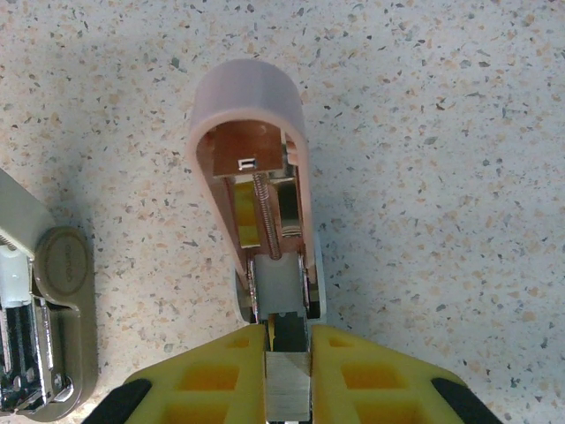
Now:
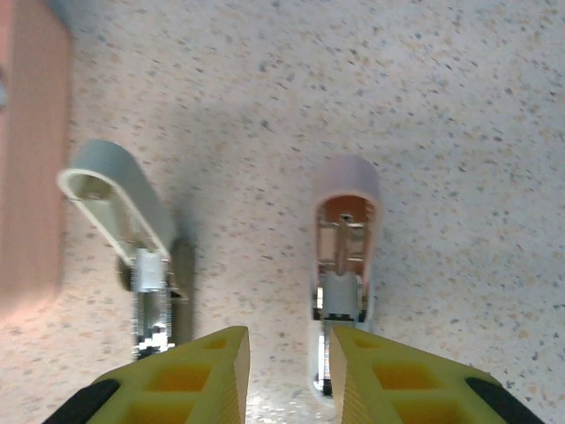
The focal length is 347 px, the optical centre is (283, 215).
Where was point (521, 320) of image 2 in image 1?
[525, 298]
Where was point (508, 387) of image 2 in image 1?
[511, 386]
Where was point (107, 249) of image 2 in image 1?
out of view
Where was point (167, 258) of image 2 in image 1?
[32, 258]
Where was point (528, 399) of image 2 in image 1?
[538, 399]
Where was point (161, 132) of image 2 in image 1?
[31, 83]
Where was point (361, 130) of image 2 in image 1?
[305, 62]
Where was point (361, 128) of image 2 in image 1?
[305, 60]
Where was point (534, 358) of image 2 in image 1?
[543, 345]
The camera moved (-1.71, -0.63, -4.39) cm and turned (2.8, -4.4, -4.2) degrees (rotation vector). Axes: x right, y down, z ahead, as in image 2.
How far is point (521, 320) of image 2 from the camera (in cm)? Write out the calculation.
In image 1: (525, 298)
Lens distortion: small
Without the rotation = (525, 298) rotated by (-2.8, 4.4, 4.2) degrees = (563, 342)
Disparity in x = 563 - 521 = 42 px
Pixels from centre = 563 - 283 = 280 px
Depth = (focal length * move right - pixels from centre * move ahead) / disparity = (347 * (-1.71) - 280 * (-4.39)) / 42 = (-593.37 - (-1229.2)) / 42 = 635.83 / 42 = 15.1 cm
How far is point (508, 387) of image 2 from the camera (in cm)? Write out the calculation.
In image 1: (511, 386)
Lens distortion: small
Without the rotation = (511, 386) rotated by (-2.8, 4.4, 4.2) degrees = (543, 437)
Disparity in y = 437 - 387 = 50 px
Pixels from centre = 437 - 215 = 222 px
Depth = (focal length * move down - pixels from centre * move ahead) / disparity = (347 * (-0.63) - 222 * (-4.39)) / 50 = (-218.61 - (-974.58)) / 50 = 755.97 / 50 = 15.1 cm
